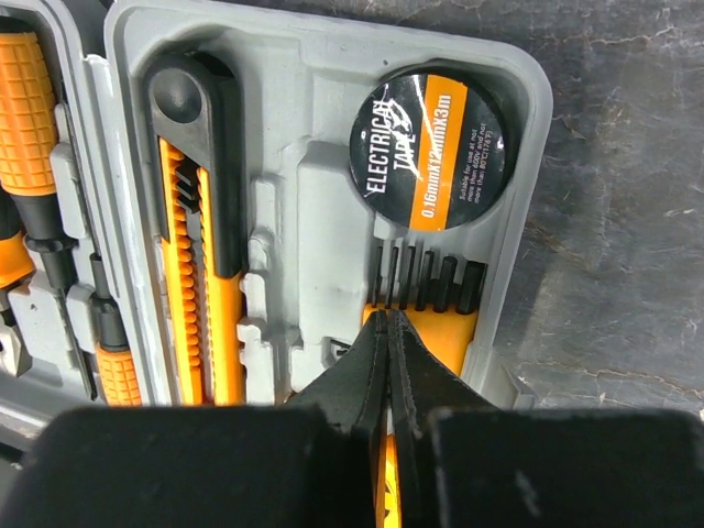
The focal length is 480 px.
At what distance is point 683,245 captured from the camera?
12.5 cm

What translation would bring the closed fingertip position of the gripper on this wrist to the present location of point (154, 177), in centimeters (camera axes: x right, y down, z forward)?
(-7.2, -4.4, 0.2)

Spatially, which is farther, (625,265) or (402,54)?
(625,265)

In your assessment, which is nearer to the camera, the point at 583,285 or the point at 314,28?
the point at 314,28

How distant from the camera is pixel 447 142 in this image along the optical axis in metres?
0.116

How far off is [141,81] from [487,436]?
14.1cm

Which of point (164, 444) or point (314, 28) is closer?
point (164, 444)

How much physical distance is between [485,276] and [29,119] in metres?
0.152

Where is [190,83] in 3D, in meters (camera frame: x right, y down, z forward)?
(-0.042, -0.048, 0.130)

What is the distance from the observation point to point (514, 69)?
0.338 feet

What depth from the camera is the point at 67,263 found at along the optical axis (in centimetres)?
19.3

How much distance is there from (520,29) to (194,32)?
0.276 ft

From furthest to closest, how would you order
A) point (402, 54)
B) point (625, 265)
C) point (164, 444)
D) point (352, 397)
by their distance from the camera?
point (625, 265) > point (402, 54) > point (352, 397) > point (164, 444)

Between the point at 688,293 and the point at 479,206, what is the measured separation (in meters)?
0.071

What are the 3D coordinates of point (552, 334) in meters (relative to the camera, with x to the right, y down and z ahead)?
(0.067, 0.024, 0.152)

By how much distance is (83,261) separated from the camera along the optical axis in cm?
19.3

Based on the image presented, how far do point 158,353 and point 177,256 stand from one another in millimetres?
49

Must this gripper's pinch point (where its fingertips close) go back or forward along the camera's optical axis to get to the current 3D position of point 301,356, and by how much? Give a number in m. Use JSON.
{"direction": "forward", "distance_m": 0.023}

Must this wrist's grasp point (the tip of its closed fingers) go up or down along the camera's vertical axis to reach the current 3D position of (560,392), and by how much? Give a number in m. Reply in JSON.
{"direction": "down", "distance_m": 0.028}

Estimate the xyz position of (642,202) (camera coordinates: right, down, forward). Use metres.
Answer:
(0.080, -0.017, 0.124)

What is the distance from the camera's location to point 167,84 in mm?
131

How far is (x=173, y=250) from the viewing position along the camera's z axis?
0.525 ft

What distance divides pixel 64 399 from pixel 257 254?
6.41 inches

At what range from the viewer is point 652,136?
0.378ft

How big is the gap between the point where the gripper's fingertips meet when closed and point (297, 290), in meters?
0.036

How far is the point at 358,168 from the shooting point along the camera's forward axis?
0.127 meters

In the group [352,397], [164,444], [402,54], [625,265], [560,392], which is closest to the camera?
[164,444]
